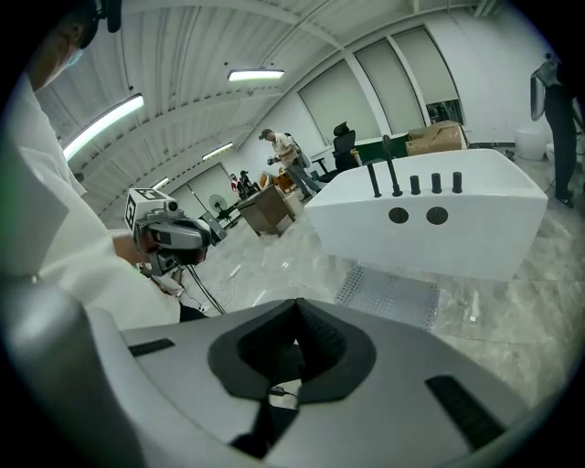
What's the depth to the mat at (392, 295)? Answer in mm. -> 746 millimeters
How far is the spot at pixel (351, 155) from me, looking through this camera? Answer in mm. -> 1686 millimeters
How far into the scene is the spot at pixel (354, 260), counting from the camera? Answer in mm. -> 1154 millimeters
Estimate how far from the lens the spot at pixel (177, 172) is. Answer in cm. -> 387.8 centimeters
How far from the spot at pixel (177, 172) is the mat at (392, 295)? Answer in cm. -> 637.8 centimeters
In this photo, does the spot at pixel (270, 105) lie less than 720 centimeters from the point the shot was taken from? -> yes
